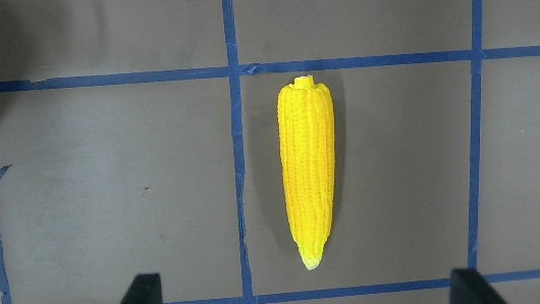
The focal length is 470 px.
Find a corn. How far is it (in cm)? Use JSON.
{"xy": [305, 109], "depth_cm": 42.4}
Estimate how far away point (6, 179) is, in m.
0.464
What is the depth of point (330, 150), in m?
0.439
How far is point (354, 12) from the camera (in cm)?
45.2
